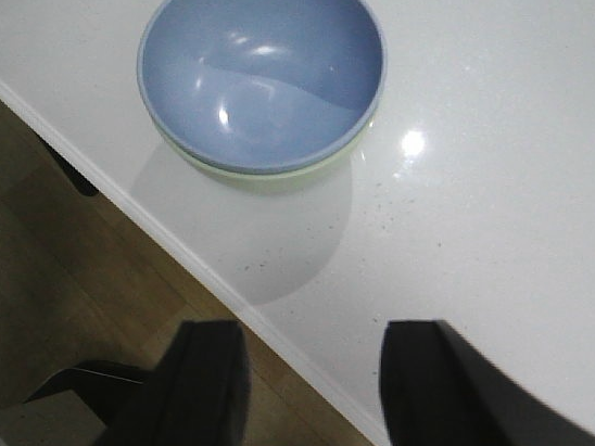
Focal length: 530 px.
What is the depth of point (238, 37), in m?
0.339
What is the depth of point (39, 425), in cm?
75.3
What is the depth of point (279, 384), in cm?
104.9
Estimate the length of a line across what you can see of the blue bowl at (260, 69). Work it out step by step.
Actual span ~ 13.0 cm
Opposite edges: (138, 72), (382, 72)
Span in the image = 382 - 138 = 244 px
